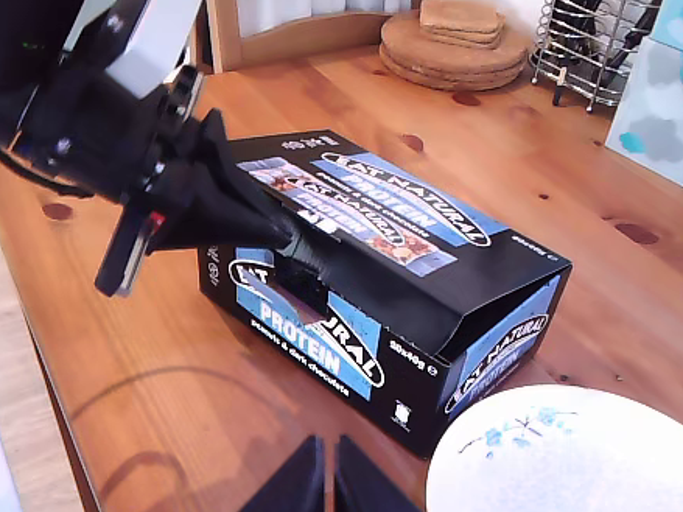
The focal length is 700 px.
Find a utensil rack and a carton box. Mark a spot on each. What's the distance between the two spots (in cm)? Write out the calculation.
Utensil rack: pixel (584, 53), depth ≈ 83.5 cm
Carton box: pixel (416, 299), depth ≈ 40.6 cm
Difference across the image ≈ 39.3 cm
Depth difference = 83.5 - 40.6 = 42.9 cm
Total distance = √(difference across the image² + depth difference²) = √(39.3² + 42.9²) = 58.2 cm
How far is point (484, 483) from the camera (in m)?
0.43
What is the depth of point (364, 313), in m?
0.42
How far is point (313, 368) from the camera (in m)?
0.49
